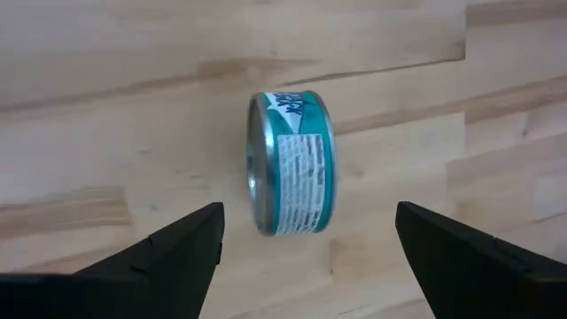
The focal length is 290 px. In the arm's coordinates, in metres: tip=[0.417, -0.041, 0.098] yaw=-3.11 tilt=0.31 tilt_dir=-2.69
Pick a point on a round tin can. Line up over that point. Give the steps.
Round tin can: pixel (290, 144)
Where the gripper would land: (293, 192)
Error right in the image ≈ 0.000 m
Error up in the image ≈ 0.021 m
Image right, in the arm's axes = (cos(yaw), sin(yaw)) = (cos(-3.11), sin(-3.11)) = (-1.000, -0.032)
Image up, in the arm's axes = (-sin(yaw), cos(yaw)) = (0.032, -1.000)
Move = error right × image right + error up × image up = 0.000 × (-1.000, -0.032) + 0.021 × (0.032, -1.000) = (0.001, -0.021) m
Goal = tip + move = (0.417, -0.041) + (0.001, -0.021) = (0.418, -0.062) m
Length of the move = √(0.001² + (-0.021)²) = 0.021 m
Lined up already (within 0.02 m)? 0.021 ≥ 0.02, so no
